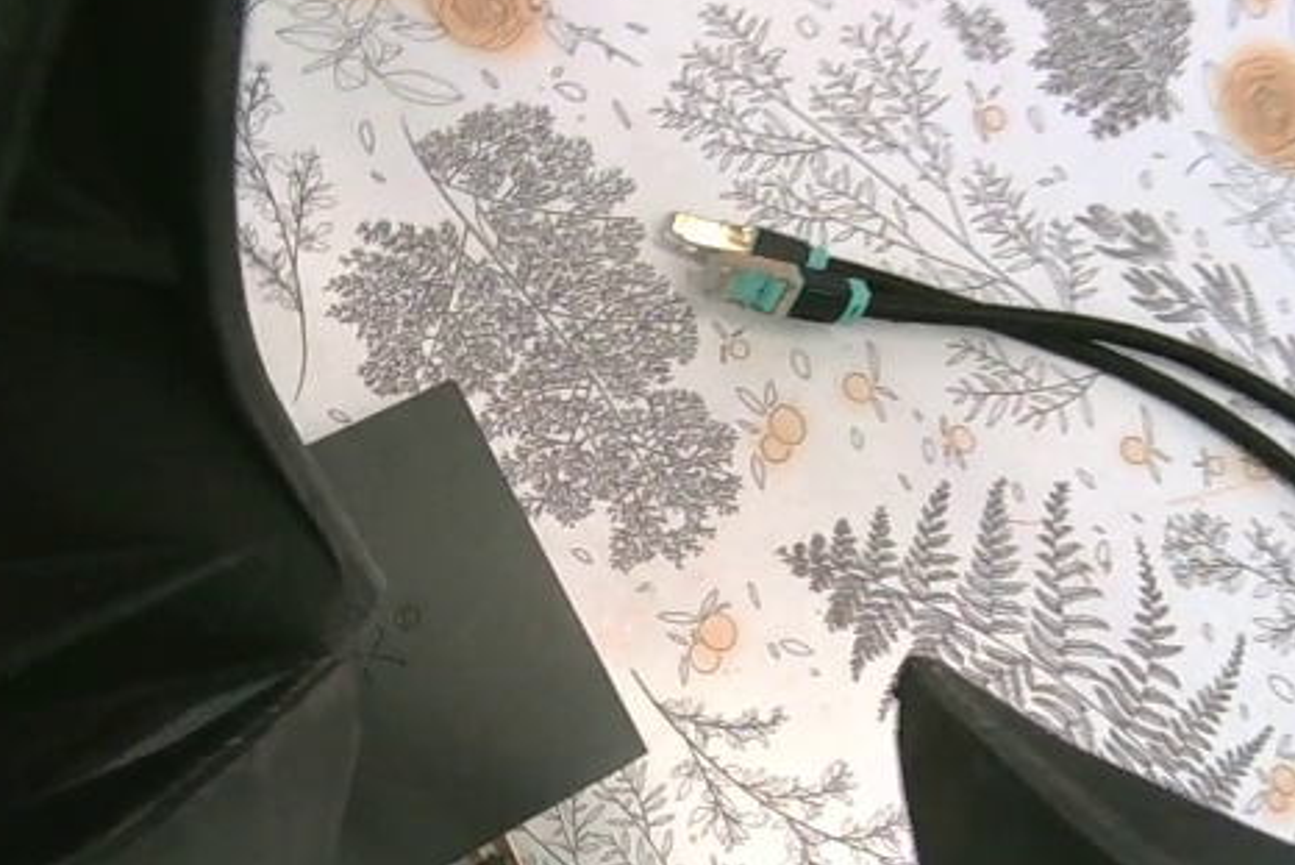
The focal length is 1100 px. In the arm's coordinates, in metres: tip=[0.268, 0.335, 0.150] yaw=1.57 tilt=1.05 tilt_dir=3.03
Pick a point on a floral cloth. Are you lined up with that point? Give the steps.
Floral cloth: at (1207, 104)
Going straight down, the gripper lands at: (541, 705)
Gap right in the picture ≈ 0.209 m
Gap up in the picture ≈ 0.188 m
Picture right, in the arm's axes = (cos(yaw), sin(yaw)) = (cos(1.57), sin(1.57)) = (0.001, 1.000)
Picture up, in the arm's axes = (-sin(yaw), cos(yaw)) = (-1.000, 0.001)
Move = gap right · picture right + gap up · picture up = 0.209 · (0.001, 1.000) + 0.188 · (-1.000, 0.001) = (-0.188, 0.209) m
Goal = tip + move = (0.268, 0.335) + (-0.188, 0.209) = (0.080, 0.544) m
Distance to move = √((-0.188)² + 0.209²) = 0.281 m
Lined up (within 0.02 m)? 0.281 ≥ 0.02, so no
